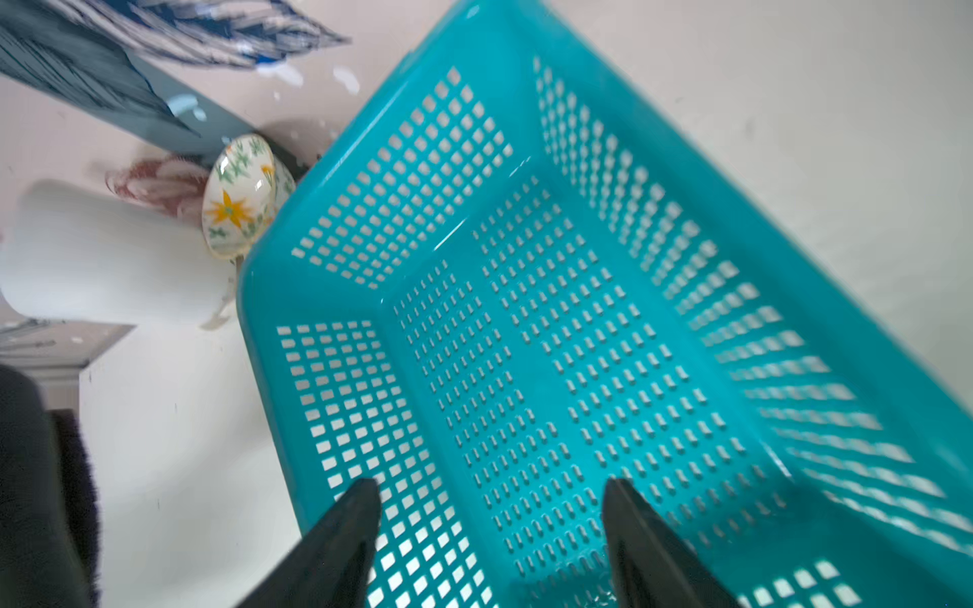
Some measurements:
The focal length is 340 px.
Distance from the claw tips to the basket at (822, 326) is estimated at 127 mm.
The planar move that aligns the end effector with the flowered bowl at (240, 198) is 254 mm to the left and 20 mm up.
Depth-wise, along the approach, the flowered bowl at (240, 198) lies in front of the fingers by 294 mm.
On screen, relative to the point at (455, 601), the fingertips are higher.
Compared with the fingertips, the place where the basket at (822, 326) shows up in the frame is higher.
